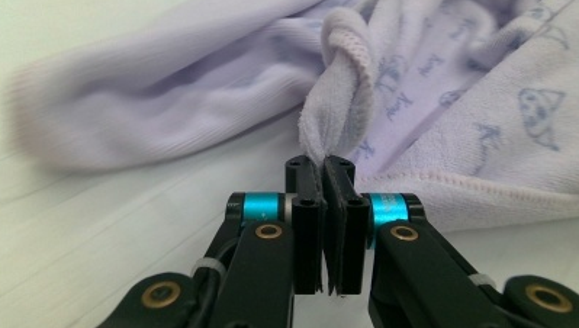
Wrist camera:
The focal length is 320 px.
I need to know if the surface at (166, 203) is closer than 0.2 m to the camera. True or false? True
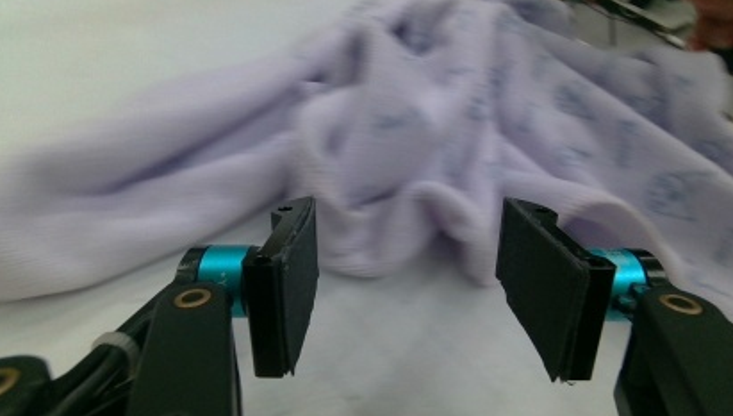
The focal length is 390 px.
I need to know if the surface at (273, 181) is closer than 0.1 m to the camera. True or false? False
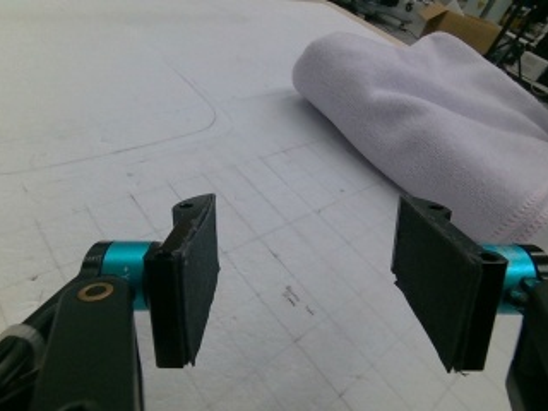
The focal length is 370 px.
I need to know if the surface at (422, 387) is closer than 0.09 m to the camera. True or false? False
